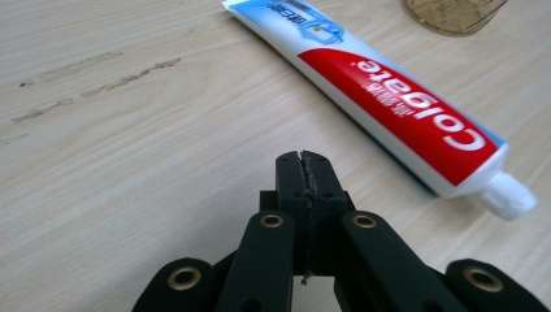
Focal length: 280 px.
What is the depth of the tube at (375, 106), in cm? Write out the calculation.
True span ≈ 3.7 cm
Opposite edges: (361, 127), (402, 70)
Span in the image = √((402 - 361)² + (127 - 70)²) = 70 px
Depth = focal length × true span / span in the image = 280 × 3.7 / 70 = 14.8 cm
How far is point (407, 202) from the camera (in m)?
0.147
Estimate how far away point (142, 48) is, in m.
0.180
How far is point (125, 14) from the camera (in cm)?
19.5
